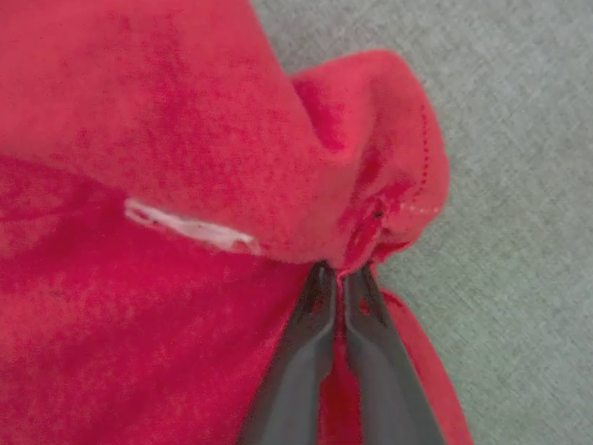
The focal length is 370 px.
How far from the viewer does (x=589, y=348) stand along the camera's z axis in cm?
12.3

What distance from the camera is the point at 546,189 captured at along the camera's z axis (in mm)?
113

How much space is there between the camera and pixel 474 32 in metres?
0.104

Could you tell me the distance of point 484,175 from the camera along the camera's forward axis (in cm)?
10.9

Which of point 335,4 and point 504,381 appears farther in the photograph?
point 504,381

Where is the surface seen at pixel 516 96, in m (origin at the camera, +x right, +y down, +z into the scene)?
(0.070, -0.040, 0.108)

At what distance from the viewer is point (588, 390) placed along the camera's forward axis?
0.410 ft

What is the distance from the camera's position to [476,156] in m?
0.108

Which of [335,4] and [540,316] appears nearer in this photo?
[335,4]

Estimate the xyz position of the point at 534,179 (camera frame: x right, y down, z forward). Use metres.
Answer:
(0.078, -0.014, 0.112)

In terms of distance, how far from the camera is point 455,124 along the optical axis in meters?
0.106

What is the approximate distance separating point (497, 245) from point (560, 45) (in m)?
0.070

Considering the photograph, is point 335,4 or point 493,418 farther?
point 493,418

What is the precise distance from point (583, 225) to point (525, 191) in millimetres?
29

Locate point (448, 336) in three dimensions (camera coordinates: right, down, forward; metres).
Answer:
(0.049, 0.037, 0.115)

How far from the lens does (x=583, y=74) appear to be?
11.2 centimetres

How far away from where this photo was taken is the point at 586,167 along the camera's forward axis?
0.115 metres

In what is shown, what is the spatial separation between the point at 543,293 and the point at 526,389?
35 millimetres

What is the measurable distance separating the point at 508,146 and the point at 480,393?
0.084 metres

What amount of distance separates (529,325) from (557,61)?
0.090 meters

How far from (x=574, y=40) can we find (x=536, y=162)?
0.044m
